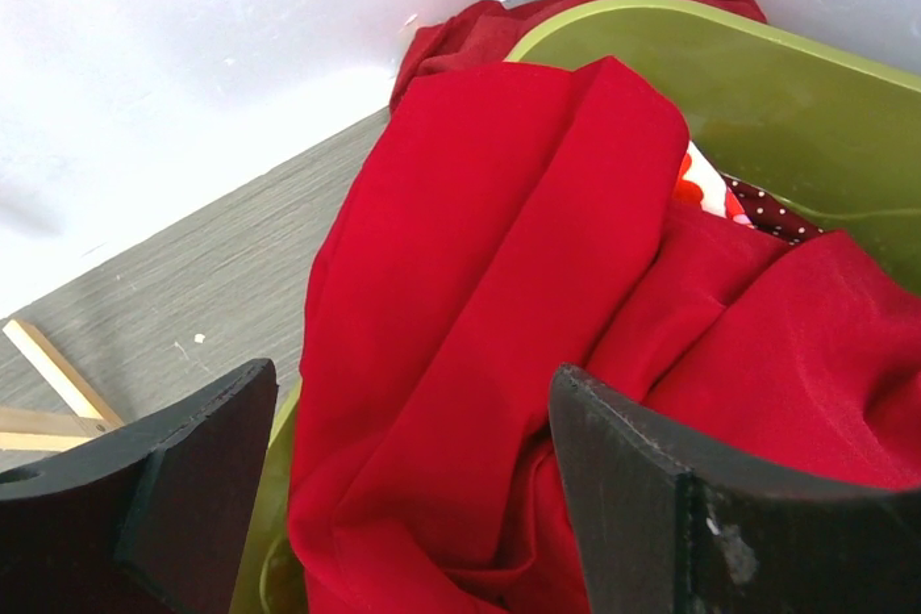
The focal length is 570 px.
<question>Which side edge, left or right, would the olive-green bin @ <854, 137> leave the frame through if it took the longest horizontal path out?</question>
<answer>Left.</answer>
<question>Would cropping away the right half of this picture keep the part of the olive-green bin @ <854, 137> in view?</question>
<answer>No.</answer>
